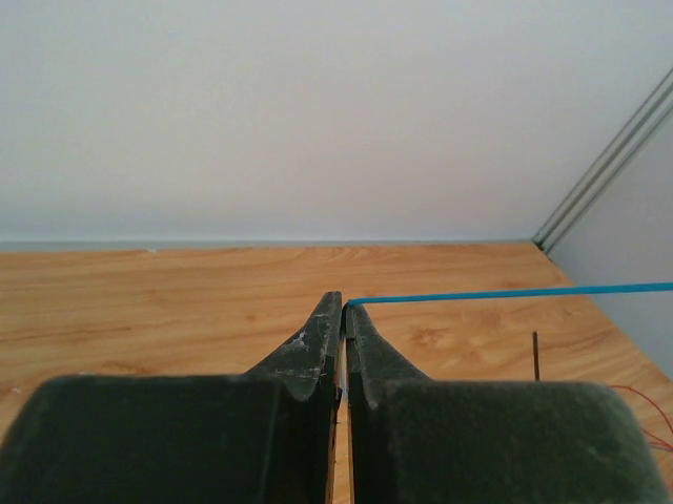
Guess how far the point at x=471, y=81 is from the lens. Report lengths in centimetres.
Depth: 46.1cm.
Compared with the point at x=196, y=161, is the point at x=403, y=293 farther from the camera? Reply YES or NO.
YES
Estimate the camera's range to the point at x=332, y=211. Report lengths in centimetres.
Close to 51.6cm.
i need the depth for the point at x=4, y=144
Report lengths in centimetres.
Somewhere near 31.8cm.
please estimate depth for the point at x=97, y=155
Report lengths in centimetres.
35.2cm, roughly.
